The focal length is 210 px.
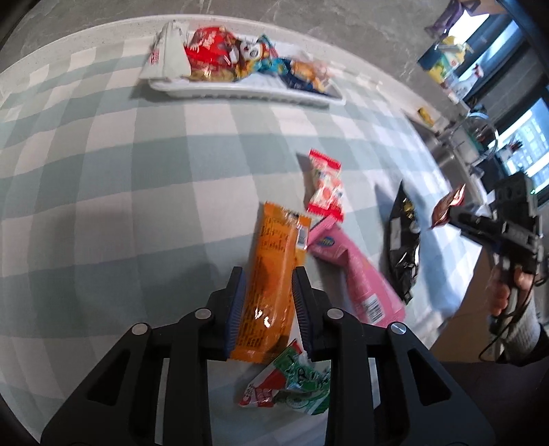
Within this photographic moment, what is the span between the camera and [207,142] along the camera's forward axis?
0.192m

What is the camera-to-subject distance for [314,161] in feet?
0.695

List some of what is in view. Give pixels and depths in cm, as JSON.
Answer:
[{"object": "long orange snack bar", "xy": [274, 274], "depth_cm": 15.0}, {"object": "green-and-red wrapper", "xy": [292, 381], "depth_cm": 11.1}, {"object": "pink packet", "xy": [349, 270], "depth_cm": 16.0}, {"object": "checked tablecloth", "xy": [102, 164], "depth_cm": 14.3}, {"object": "small red-and-white candy wrapper", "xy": [324, 190], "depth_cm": 20.3}, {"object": "white tray", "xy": [247, 91], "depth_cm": 21.9}]

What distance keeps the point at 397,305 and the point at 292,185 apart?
15.1 centimetres

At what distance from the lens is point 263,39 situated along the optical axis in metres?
0.235

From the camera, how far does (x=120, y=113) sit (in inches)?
6.60

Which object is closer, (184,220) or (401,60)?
(184,220)

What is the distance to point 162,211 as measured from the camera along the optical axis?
5.98 inches

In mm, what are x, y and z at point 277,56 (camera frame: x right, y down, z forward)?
(12, -262, 267)

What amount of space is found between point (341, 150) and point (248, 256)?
19.8 centimetres

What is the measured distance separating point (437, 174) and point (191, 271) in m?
0.601

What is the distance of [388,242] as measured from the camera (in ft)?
0.757

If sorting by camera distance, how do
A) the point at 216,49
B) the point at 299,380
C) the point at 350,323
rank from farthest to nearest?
the point at 216,49, the point at 299,380, the point at 350,323

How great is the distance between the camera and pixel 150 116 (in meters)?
0.180

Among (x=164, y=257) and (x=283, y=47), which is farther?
(x=283, y=47)

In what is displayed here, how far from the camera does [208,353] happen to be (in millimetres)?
63

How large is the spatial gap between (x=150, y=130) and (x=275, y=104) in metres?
0.165

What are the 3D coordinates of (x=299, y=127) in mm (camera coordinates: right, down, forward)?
(39, -120, 254)
